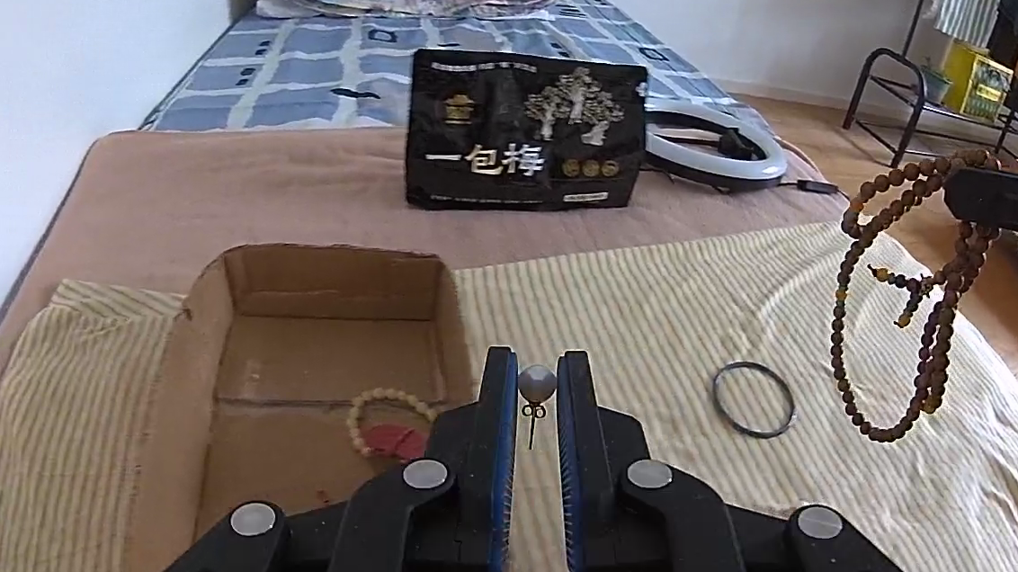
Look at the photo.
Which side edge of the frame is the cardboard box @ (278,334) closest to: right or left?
left
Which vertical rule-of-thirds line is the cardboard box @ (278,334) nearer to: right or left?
left
